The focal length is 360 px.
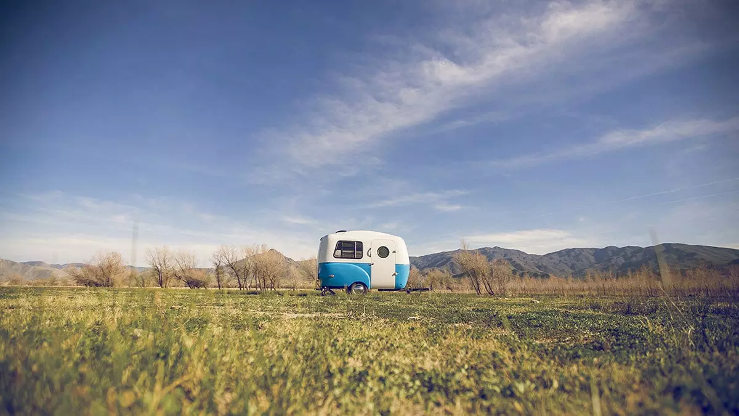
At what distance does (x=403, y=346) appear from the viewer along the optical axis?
19.7ft

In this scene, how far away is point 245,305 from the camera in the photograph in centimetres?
1342

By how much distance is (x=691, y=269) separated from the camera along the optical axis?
67.3 ft

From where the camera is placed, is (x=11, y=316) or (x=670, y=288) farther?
(x=670, y=288)

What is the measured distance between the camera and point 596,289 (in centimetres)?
2661

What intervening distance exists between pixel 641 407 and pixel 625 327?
6.04 metres

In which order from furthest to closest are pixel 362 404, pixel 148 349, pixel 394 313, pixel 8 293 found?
1. pixel 8 293
2. pixel 394 313
3. pixel 148 349
4. pixel 362 404

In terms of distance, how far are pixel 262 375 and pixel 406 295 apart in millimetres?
18703

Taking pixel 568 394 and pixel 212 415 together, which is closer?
pixel 212 415

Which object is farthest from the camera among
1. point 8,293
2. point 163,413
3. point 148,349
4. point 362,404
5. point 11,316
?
point 8,293

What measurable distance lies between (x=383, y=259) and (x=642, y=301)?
12745mm

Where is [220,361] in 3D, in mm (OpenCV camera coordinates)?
(-1768, 1816, 4270)

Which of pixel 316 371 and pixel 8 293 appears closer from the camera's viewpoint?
pixel 316 371

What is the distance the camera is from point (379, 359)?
510 centimetres

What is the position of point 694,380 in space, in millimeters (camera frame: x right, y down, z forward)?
(3050, 1616, 3379)

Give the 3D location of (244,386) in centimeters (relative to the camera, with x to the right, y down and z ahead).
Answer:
(-128, 182, 369)

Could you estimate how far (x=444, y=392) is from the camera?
3.98 m

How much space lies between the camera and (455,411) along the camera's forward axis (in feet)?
11.3

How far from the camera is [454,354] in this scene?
5.56 metres

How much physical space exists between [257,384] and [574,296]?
932 inches

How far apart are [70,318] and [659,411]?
29.3ft

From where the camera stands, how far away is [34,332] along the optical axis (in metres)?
4.82

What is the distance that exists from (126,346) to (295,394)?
7.62ft
